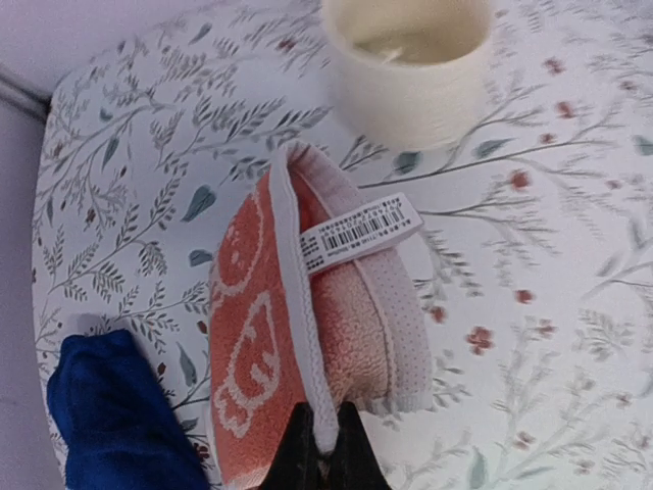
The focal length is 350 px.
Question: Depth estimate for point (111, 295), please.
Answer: Approx. 0.244 meters

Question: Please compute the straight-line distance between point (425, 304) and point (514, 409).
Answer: Approx. 0.093 meters

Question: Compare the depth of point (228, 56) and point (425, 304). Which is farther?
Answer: Point (228, 56)

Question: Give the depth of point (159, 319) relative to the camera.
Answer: Approx. 0.233 meters

